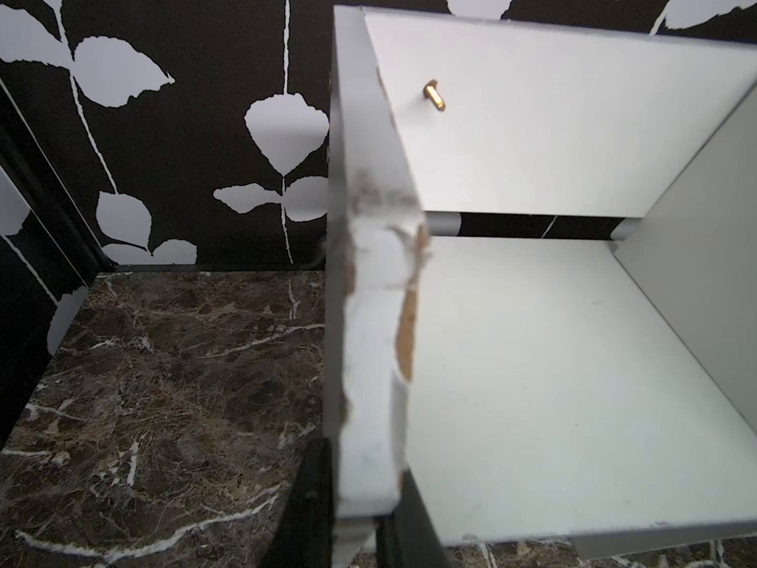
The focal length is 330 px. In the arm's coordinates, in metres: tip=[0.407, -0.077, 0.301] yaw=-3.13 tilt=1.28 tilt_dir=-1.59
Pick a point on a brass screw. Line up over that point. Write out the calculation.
Brass screw: at (430, 91)
Going straight down, the gripper lands at: (355, 452)
Error right in the picture ~ 0.026 m
Error up in the picture ~ 0.112 m
Picture right, in the arm's axes = (cos(yaw), sin(yaw)) = (cos(-3.13), sin(-3.13)) = (-1.000, -0.012)
Picture up, in the arm's axes = (-sin(yaw), cos(yaw)) = (0.012, -1.000)
Move = error right * picture right + error up * picture up = 0.026 * (-1.000, -0.012) + 0.112 * (0.012, -1.000) = (-0.025, -0.112) m
New position = tip + move = (0.407, -0.077) + (-0.025, -0.112) = (0.382, -0.189) m
Distance to move = sqrt((-0.025)**2 + (-0.112)**2) = 0.115 m
Lined up to begin with (within 0.02 m)? 0.115 >= 0.02, so no
